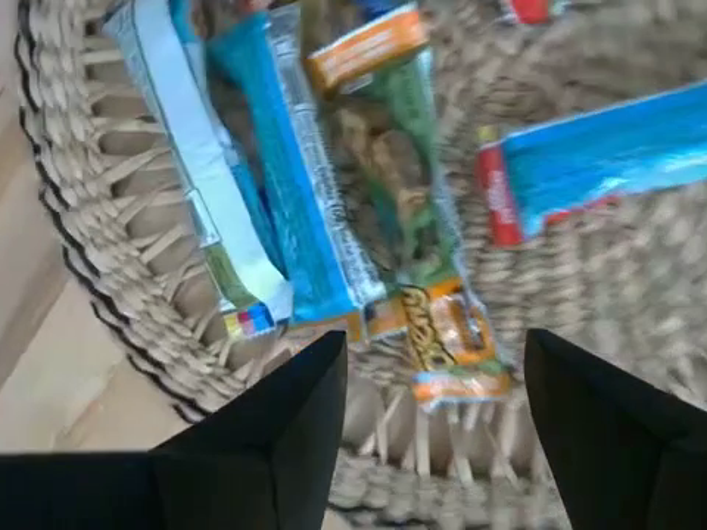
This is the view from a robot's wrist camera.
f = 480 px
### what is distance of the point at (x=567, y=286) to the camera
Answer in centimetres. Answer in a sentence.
Seen from the camera, the point at (x=567, y=286) lies at a depth of 17.4 cm.

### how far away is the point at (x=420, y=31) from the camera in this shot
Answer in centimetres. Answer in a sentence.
Seen from the camera, the point at (x=420, y=31) lies at a depth of 15.6 cm.

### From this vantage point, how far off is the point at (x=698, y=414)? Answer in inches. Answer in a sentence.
The point at (x=698, y=414) is at a depth of 2.4 in.

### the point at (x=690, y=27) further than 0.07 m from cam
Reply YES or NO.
YES

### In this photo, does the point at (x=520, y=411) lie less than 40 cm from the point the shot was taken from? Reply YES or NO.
YES

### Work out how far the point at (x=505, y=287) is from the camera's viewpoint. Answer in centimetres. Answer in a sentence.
The point at (x=505, y=287) sits 17.7 cm from the camera.

